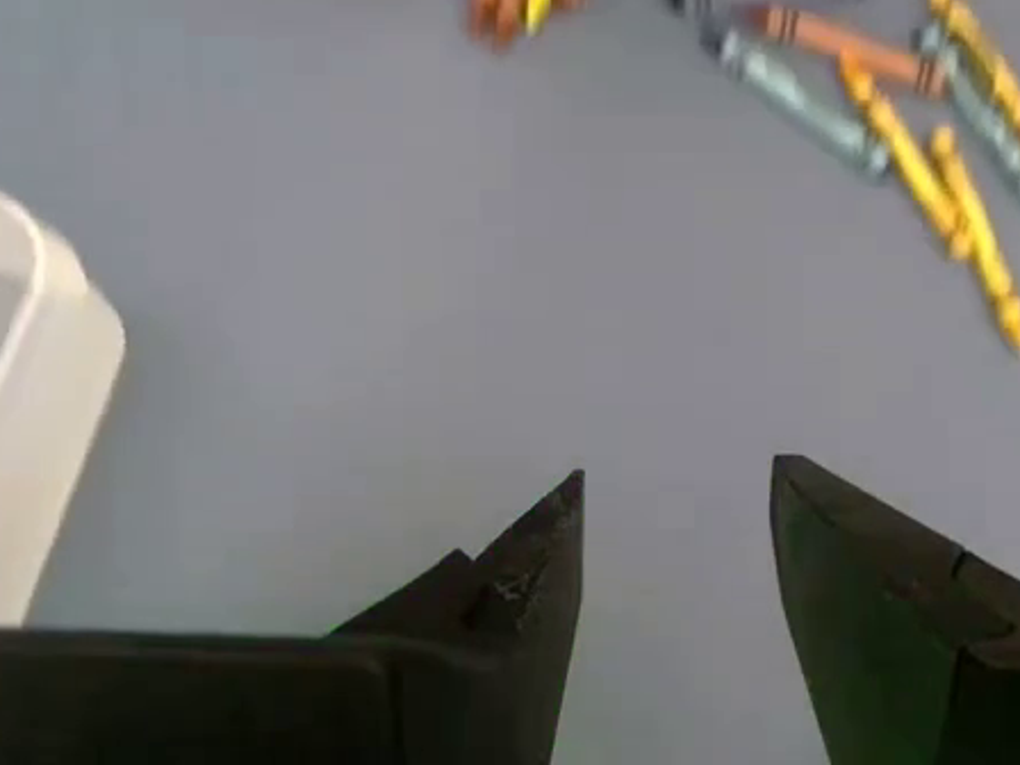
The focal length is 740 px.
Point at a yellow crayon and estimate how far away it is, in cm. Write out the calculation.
Pixel: (920, 183)
Endpoints: (842, 56), (966, 250)
Apparent size = √((966 - 842)² + (250 - 56)²) = 230 px
Actual size ≈ 9.1 cm
Distance = focal length × actual size / apparent size = 740 × 9.1 / 230 = 29.3 cm
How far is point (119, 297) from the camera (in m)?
0.229
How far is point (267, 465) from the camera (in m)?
0.229
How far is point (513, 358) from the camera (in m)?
0.250
